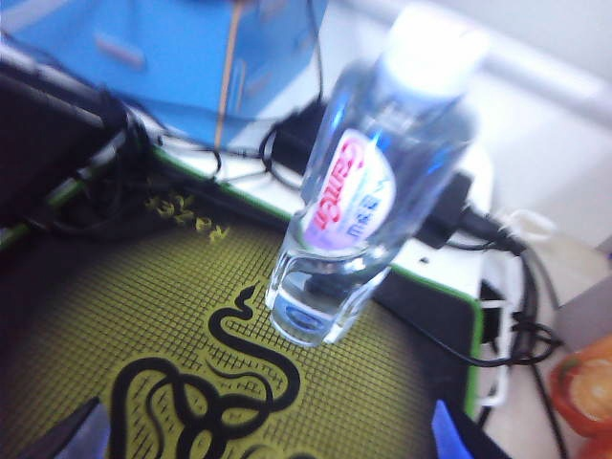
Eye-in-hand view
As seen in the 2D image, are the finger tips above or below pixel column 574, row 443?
Above
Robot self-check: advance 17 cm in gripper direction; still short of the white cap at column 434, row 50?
No
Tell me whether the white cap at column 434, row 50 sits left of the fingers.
No
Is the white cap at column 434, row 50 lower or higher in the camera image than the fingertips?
Higher
